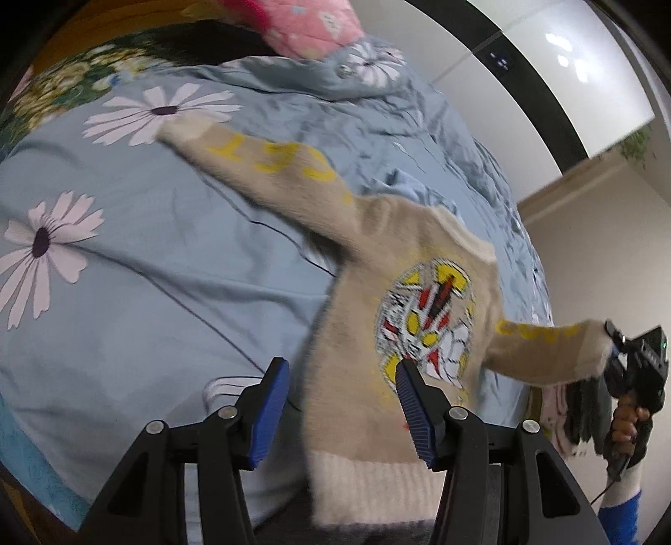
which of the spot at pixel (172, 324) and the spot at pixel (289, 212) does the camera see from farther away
The spot at pixel (289, 212)
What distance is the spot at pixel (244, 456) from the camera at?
About 5.9 centimeters
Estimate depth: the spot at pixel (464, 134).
About 71.3 centimeters
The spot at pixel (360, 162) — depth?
About 41.2 centimeters
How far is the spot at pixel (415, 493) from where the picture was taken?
About 14.1 centimeters
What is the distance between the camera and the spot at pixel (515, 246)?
About 82.5 centimeters
